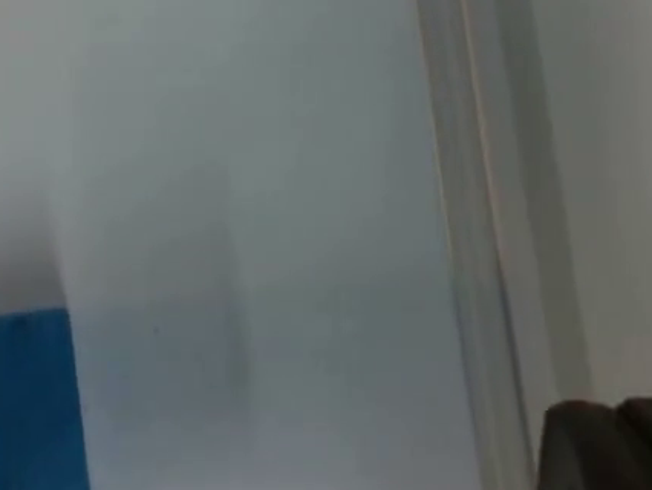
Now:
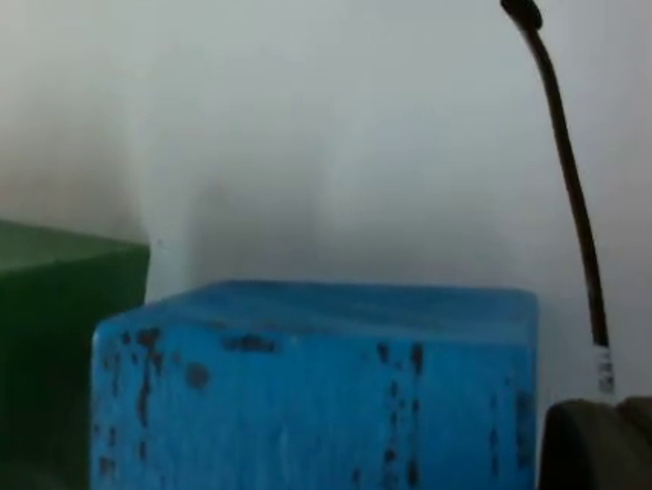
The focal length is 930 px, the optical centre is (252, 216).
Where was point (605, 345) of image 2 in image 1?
out of view
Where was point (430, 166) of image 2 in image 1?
out of view
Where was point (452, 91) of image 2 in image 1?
out of view
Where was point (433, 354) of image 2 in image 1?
moved
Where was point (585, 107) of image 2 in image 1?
out of view
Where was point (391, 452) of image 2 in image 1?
moved
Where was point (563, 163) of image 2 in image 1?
out of view
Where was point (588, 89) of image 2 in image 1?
out of view
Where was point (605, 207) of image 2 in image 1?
out of view
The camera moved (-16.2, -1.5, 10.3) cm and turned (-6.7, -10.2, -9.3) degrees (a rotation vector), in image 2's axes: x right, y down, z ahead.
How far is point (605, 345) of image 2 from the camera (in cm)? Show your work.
In image 1: out of view, so can't triangulate
Depth ≈ 13.9 cm
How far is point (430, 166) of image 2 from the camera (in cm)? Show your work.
In image 1: out of view, so can't triangulate
Depth ≈ 14.7 cm
